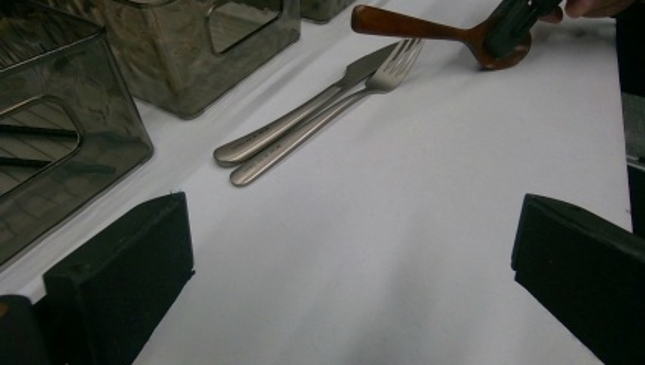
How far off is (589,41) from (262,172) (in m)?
0.349

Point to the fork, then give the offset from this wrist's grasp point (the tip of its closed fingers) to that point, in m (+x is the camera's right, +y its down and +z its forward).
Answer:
(320,120), offset (-0.011, -0.050, 0.114)

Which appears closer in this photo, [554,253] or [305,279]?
[554,253]

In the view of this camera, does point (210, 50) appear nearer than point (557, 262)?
No

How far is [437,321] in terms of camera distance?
146 millimetres

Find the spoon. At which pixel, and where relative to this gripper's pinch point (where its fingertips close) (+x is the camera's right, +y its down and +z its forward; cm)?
(434, 29), offset (7.2, -11.9, 12.6)

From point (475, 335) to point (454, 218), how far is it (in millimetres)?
62

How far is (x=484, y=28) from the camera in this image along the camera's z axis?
261 mm

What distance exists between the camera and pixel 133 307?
61 mm

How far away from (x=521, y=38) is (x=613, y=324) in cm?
27.0

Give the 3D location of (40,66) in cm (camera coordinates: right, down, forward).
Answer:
(-11.6, -4.8, 13.5)

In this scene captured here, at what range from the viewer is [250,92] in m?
0.252

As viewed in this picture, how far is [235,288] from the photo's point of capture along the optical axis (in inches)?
6.02

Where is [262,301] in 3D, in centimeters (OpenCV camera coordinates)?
(-2.7, 5.4, 14.9)

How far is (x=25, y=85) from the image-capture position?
13.3 centimetres

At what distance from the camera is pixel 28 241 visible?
0.160 meters

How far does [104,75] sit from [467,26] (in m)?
0.328

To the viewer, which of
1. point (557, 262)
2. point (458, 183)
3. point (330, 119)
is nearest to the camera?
point (557, 262)

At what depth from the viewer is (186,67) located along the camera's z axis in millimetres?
206
